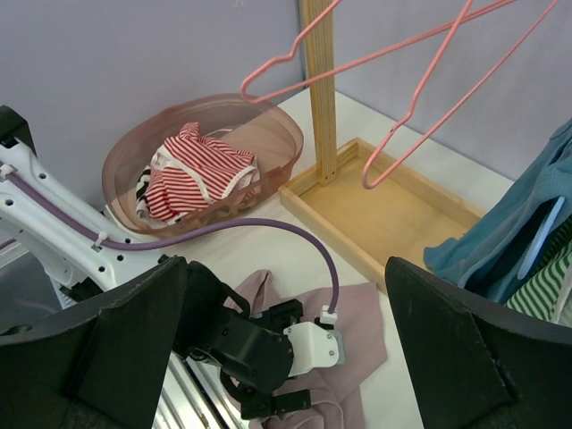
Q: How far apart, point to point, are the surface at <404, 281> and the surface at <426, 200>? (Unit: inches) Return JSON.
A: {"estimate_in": 25.6}
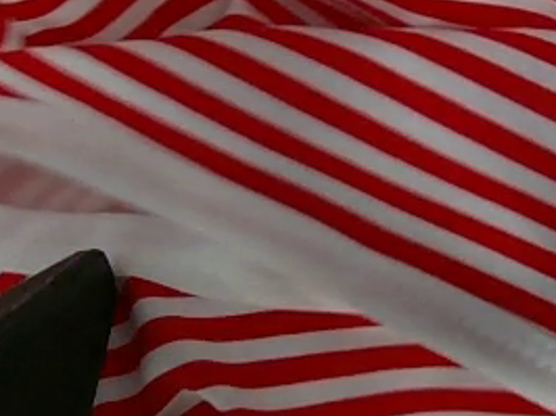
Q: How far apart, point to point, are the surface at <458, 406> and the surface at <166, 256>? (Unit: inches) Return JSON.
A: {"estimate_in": 2.5}
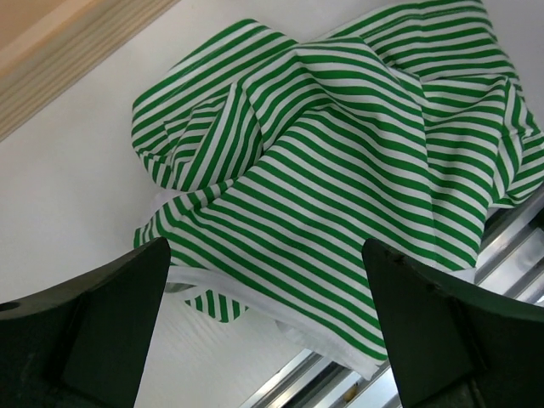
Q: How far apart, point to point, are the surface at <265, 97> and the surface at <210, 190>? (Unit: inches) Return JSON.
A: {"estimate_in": 2.9}
